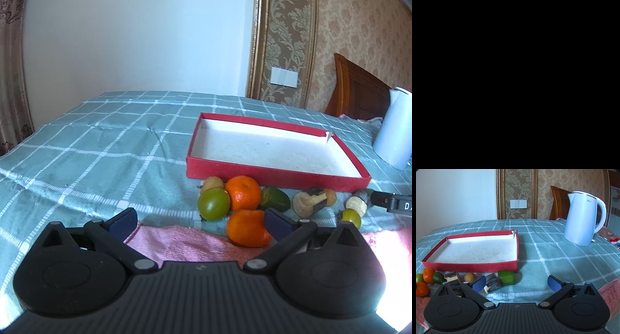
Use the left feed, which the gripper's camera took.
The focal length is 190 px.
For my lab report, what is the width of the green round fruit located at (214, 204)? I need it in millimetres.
approx. 33 mm
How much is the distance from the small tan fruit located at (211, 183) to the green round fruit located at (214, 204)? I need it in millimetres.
approx. 36 mm
